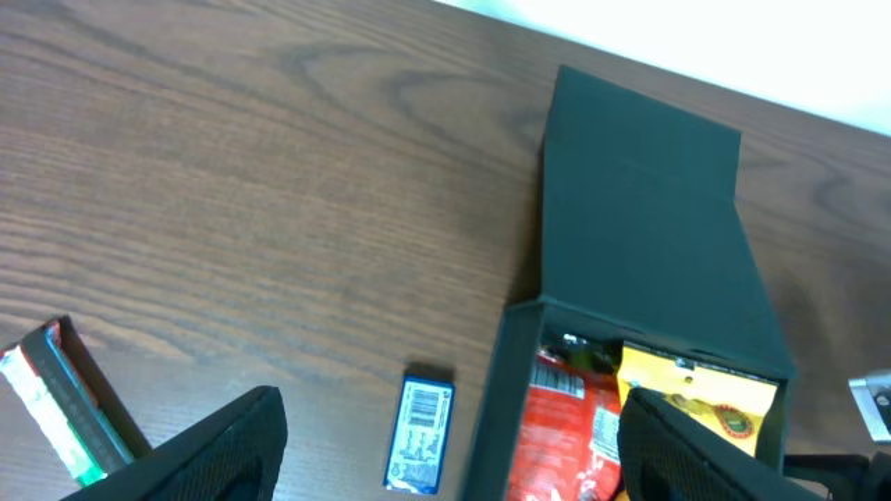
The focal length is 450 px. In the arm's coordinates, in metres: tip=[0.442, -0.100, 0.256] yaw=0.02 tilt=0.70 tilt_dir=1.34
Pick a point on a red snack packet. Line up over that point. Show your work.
Red snack packet: pixel (564, 471)
Going straight down, the gripper lands at: (374, 367)
Offset right in the image ≈ 0.125 m
Offset up in the image ≈ -0.066 m
Image right, in the arm's axes = (cos(yaw), sin(yaw)) = (cos(0.02), sin(0.02)) = (1.000, 0.020)
Image up, in the arm's axes = (-sin(yaw), cos(yaw)) = (-0.020, 1.000)
Move = offset right × image right + offset up × image up = 0.125 × (1.000, 0.020) + (-0.066) × (-0.020, 1.000) = (0.126, -0.064) m
Goal = tip + move = (0.442, -0.100) + (0.126, -0.064) = (0.568, -0.164) m
Length of the move = √(0.126² + (-0.064)²) = 0.141 m
Lined up to begin with (within 0.02 m)? 0.141 ≥ 0.02, so no
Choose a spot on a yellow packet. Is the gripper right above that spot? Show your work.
Yellow packet: pixel (726, 397)
Going straight down, the gripper lands at: (374, 367)
Offset right in the image ≈ 0.252 m
Offset up in the image ≈ -0.019 m
Image right, in the arm's axes = (cos(yaw), sin(yaw)) = (cos(0.02), sin(0.02)) = (1.000, 0.020)
Image up, in the arm's axes = (-sin(yaw), cos(yaw)) = (-0.020, 1.000)
Move = offset right × image right + offset up × image up = 0.252 × (1.000, 0.020) + (-0.019) × (-0.020, 1.000) = (0.252, -0.014) m
Goal = tip + move = (0.442, -0.100) + (0.252, -0.014) = (0.694, -0.114) m
Length of the move = √(0.252² + (-0.014)²) = 0.252 m
Lined up (within 0.02 m)? 0.252 ≥ 0.02, so no
